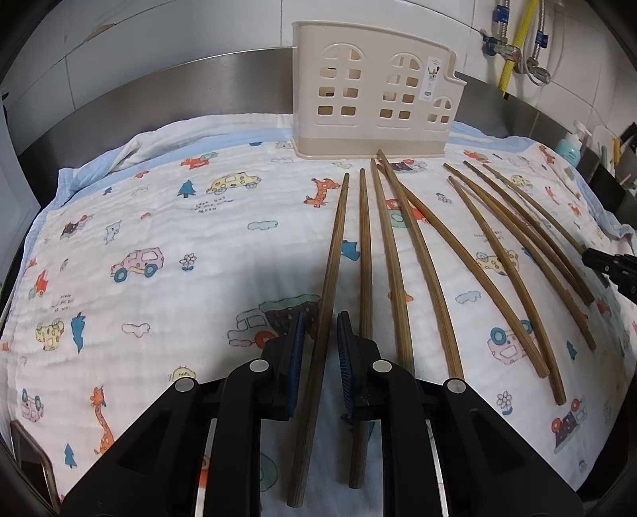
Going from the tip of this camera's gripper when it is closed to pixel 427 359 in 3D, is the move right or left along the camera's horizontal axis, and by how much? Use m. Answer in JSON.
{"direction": "right", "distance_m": 0.058}

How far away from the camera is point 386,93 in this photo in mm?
192

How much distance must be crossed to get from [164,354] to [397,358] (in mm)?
127

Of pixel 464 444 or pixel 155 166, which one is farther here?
pixel 155 166

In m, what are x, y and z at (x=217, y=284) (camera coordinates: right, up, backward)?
(-0.063, -0.017, -0.139)

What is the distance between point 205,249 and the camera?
0.155m

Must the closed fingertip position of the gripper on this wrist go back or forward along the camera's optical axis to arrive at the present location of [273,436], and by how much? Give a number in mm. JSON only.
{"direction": "back", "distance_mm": 42}

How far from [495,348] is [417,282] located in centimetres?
7.0

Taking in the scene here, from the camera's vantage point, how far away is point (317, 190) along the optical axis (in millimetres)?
201

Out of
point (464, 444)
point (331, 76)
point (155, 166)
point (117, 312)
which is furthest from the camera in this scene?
point (155, 166)

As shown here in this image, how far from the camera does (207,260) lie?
0.149 metres

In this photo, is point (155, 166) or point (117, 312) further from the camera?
point (155, 166)

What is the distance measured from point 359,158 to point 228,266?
0.575ft

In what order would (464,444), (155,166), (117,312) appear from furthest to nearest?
(155,166)
(117,312)
(464,444)

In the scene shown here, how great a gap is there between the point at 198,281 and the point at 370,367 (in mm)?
115

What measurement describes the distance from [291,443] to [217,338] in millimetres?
66

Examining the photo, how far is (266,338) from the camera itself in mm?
121

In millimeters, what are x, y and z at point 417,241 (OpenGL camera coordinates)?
(68, 11, -164)

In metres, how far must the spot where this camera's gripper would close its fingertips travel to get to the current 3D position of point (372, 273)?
0.045

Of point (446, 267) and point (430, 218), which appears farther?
point (430, 218)

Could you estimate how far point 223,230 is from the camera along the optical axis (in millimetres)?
167

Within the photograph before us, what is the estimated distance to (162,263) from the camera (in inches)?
5.74

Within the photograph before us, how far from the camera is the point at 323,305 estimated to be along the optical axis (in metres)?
0.133

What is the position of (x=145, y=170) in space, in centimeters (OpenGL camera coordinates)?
(-21.1, 10.4, -22.6)

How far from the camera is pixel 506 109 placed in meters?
0.350

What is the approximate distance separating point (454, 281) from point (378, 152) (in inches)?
6.37

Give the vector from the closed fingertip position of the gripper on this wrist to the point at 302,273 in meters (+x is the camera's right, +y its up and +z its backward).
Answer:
(-0.011, 0.025, -0.018)
